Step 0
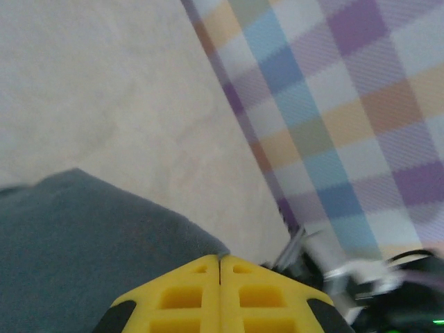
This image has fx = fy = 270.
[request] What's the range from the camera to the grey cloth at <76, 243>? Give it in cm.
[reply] 29.2
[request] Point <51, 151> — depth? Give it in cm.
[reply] 34.6
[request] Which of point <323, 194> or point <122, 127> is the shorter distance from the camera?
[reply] point <122, 127>
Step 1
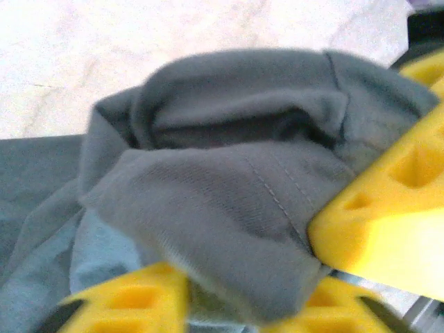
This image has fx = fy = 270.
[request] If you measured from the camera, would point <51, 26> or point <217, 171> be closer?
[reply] point <217, 171>
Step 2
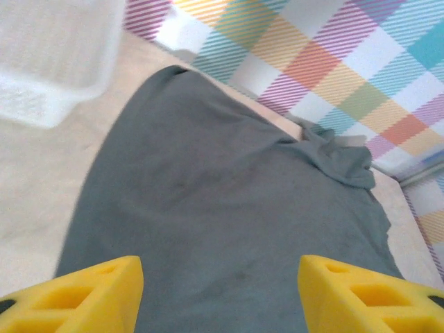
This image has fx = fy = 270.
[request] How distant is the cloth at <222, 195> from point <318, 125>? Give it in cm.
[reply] 42.5
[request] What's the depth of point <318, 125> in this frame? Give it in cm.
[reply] 70.9
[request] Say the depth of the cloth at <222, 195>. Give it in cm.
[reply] 40.5
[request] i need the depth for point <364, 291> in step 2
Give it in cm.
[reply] 7.1
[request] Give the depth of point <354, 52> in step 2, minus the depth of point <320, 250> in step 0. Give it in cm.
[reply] 32.8
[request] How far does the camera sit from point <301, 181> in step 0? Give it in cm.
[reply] 70.6
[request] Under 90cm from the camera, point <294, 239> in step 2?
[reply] yep
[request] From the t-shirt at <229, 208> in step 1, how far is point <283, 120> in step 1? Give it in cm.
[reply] 2.8
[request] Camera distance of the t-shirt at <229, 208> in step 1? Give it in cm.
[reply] 6.3
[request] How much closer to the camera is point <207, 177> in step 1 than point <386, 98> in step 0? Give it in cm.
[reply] 47.4
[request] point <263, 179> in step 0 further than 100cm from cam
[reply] nope
